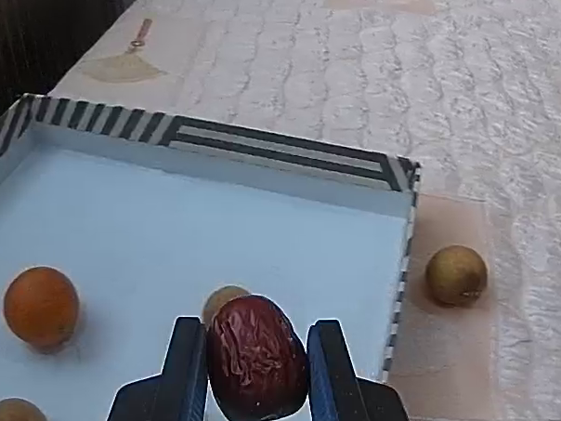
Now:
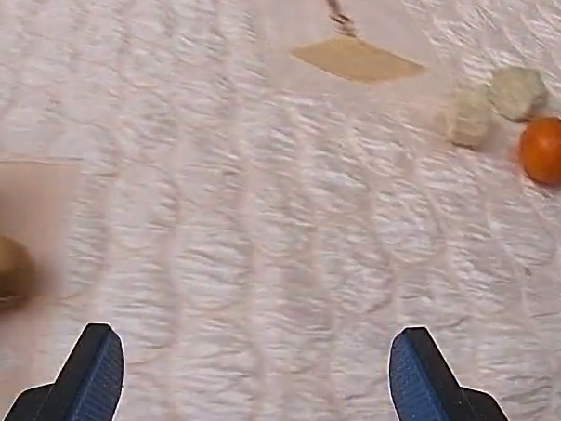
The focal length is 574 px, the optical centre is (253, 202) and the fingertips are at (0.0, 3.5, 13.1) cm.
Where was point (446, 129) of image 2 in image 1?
out of view
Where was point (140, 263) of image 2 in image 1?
[548, 281]
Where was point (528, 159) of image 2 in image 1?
out of view
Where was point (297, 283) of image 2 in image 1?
out of view
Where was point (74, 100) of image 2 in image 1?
[460, 155]
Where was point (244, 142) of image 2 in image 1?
out of view
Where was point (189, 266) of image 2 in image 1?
out of view
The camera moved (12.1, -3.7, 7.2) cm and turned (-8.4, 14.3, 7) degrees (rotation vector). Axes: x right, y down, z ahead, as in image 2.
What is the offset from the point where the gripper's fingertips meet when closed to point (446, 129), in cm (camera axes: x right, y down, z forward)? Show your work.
In image 1: out of view, so can't triangulate
Depth ≈ 28.1 cm
Right of the camera ≈ 9.9 cm
Down from the camera ≈ -3.8 cm
Offset = (right, down, depth) − fingertips = (9.9, -3.8, 28.1) − (0.0, 3.5, 13.1) = (9.9, -7.3, 15.0) cm
Is that point where the fingertips would close? no
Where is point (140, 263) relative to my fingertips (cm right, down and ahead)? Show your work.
In image 1: (548, 281)
Lens distortion: too large to triangulate
Depth ≈ 21.1 cm
Right of the camera = (x − centre x) × depth / focal length = (140 − 253) × 21.1 / 574 = -4.2 cm
Down from the camera = (y − centre y) × depth / focal length = (263 − 202) × 21.1 / 574 = 2.2 cm
Offset = (right, down, depth) − fingertips = (-4.2, 2.2, 21.1) − (0.0, 3.5, 13.1) = (-4.2, -1.3, 8.0) cm
Is that point where the fingertips would close? no
